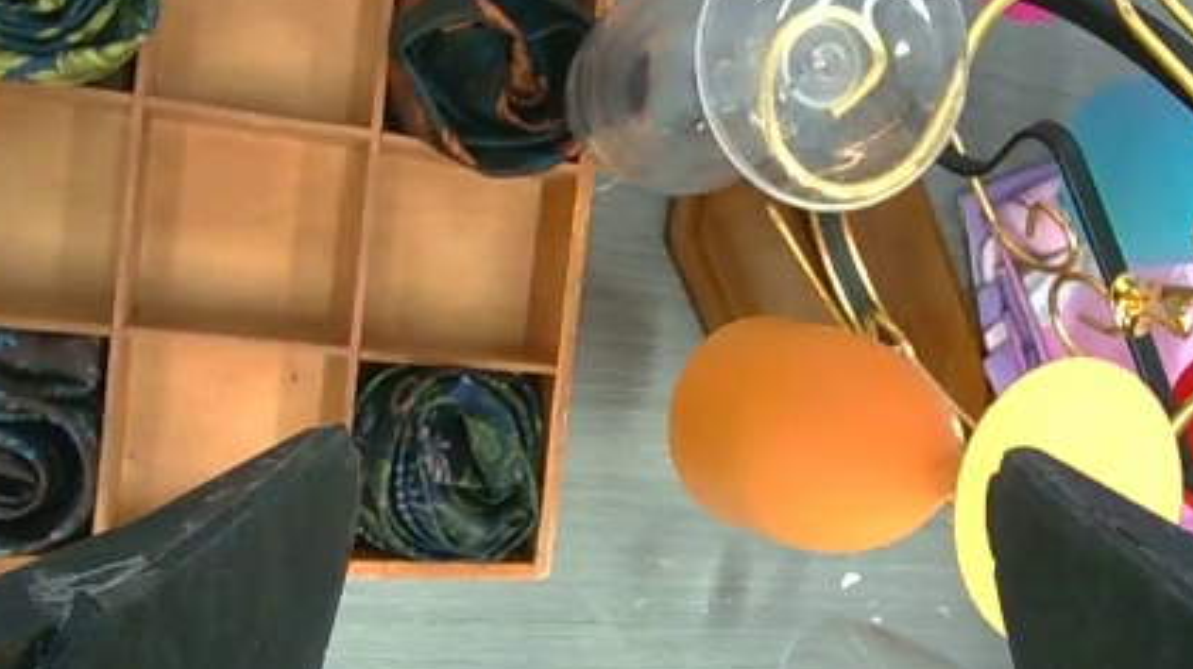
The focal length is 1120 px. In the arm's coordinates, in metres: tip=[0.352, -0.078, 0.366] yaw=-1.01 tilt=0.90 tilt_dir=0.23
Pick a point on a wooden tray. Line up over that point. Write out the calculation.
Wooden tray: at (216, 211)
Where the gripper would land: (366, 332)
Gap right in the image ≈ -0.059 m
Gap up in the image ≈ 0.050 m
Image right, in the arm's axes = (cos(yaw), sin(yaw)) = (cos(-1.01), sin(-1.01)) = (0.532, -0.847)
Image up, in the arm's axes = (-sin(yaw), cos(yaw)) = (0.847, 0.532)
Move = gap right × image right + gap up × image up = -0.059 × (0.532, -0.847) + 0.050 × (0.847, 0.532) = (0.011, 0.077) m
Target = tip + move = (0.352, -0.078) + (0.011, 0.077) = (0.363, -0.001) m
Length of the move = √(0.011² + 0.077²) = 0.078 m
Already lined up (within 0.02 m)? 0.078 ≥ 0.02, so no
